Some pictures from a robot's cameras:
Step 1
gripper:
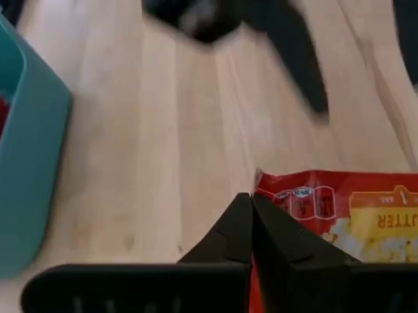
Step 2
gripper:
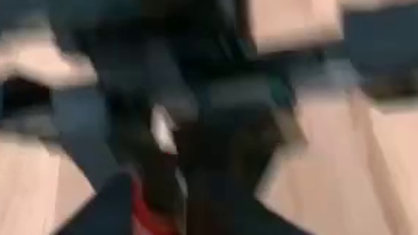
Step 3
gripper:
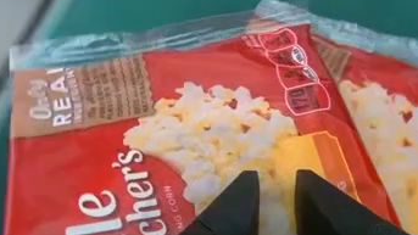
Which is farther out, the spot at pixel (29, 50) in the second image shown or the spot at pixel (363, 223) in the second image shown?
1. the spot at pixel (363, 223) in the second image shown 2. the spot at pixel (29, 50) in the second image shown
2. the spot at pixel (29, 50) in the second image shown
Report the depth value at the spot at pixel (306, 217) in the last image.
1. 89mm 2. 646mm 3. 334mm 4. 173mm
1. 89mm
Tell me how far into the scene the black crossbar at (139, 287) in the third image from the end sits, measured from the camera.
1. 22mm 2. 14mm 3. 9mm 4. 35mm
4. 35mm
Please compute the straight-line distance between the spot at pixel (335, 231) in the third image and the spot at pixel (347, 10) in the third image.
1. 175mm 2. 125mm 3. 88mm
1. 175mm
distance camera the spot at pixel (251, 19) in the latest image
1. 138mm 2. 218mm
1. 138mm
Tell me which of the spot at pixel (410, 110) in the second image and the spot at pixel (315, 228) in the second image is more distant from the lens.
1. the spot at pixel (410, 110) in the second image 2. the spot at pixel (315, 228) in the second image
1. the spot at pixel (410, 110) in the second image
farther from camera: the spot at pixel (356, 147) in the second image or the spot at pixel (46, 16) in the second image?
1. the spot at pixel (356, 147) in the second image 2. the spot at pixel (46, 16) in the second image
1. the spot at pixel (356, 147) in the second image
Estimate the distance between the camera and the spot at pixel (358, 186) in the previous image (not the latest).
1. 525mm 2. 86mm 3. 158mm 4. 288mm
4. 288mm
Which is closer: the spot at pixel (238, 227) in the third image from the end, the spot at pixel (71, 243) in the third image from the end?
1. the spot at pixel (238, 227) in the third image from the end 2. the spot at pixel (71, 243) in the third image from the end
1. the spot at pixel (238, 227) in the third image from the end
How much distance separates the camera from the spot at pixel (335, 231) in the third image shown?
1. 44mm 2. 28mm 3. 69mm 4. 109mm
3. 69mm
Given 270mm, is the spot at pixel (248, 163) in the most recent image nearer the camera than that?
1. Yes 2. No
1. Yes
